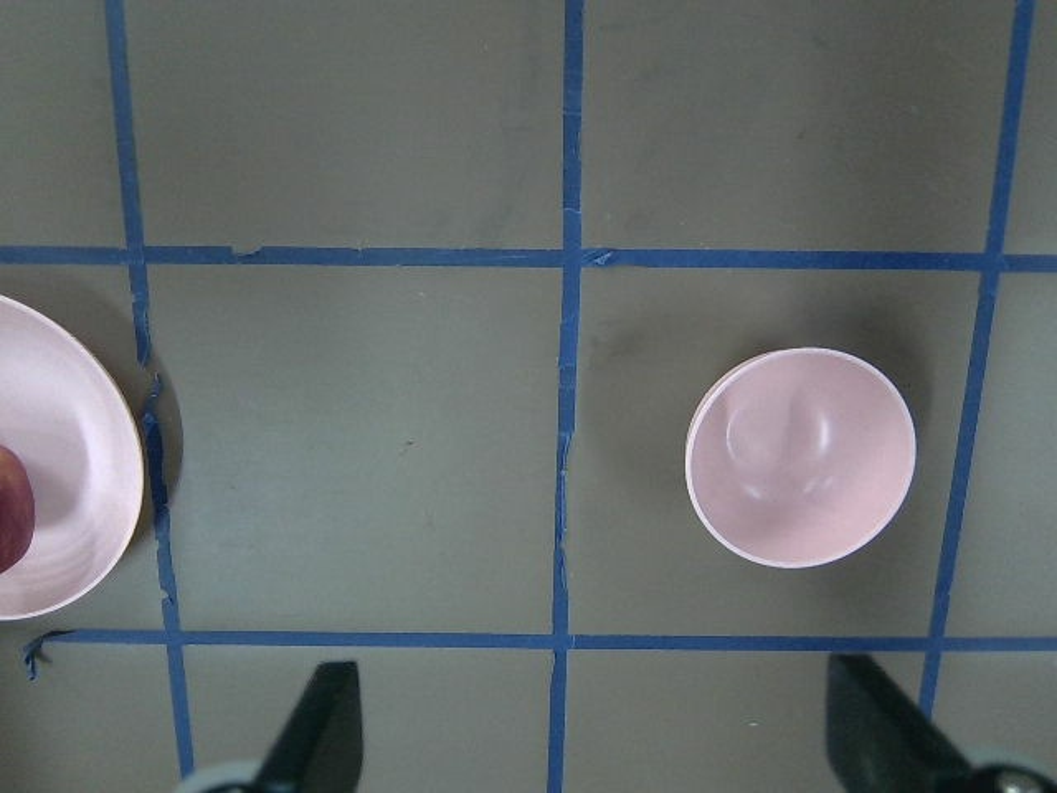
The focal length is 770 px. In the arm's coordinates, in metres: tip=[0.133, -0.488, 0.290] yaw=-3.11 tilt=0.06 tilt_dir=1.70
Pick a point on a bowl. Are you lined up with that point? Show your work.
Bowl: pixel (800, 456)
Spot straight below the gripper: (553, 417)
Gap right in the picture ≈ 0.143 m
Gap up in the picture ≈ -0.027 m
Picture right, in the arm's axes = (cos(yaw), sin(yaw)) = (cos(-3.11), sin(-3.11)) = (-1.000, -0.032)
Picture up, in the arm's axes = (-sin(yaw), cos(yaw)) = (0.032, -1.000)
Move = gap right * picture right + gap up * picture up = 0.143 * (-1.000, -0.032) + (-0.027) * (0.032, -1.000) = (-0.144, 0.022) m
New position = tip + move = (0.133, -0.488) + (-0.144, 0.022) = (-0.011, -0.466) m
Length of the move = sqrt((-0.144)^2 + 0.022^2) = 0.146 m
Lined up (within 0.02 m)? 0.146 >= 0.02, so no
